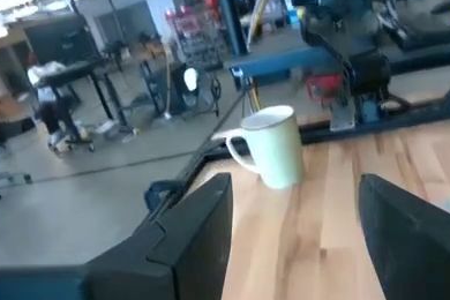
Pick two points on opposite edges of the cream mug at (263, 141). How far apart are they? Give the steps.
Real span ≈ 13.8 cm
Endpoints: (249, 115), (288, 188)
Apparent span = √((288 - 249)² + (188 - 115)²) = 83 px
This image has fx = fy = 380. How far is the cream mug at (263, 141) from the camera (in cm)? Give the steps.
Distance = focal length × real span / apparent span = 380 × 13.8 / 83 = 63.2 cm
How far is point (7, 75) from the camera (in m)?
4.401
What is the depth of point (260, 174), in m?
0.698
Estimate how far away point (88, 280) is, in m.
0.035
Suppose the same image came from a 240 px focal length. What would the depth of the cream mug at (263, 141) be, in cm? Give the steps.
Distance = focal length × real span / apparent span = 240 × 13.8 / 83 = 39.9 cm
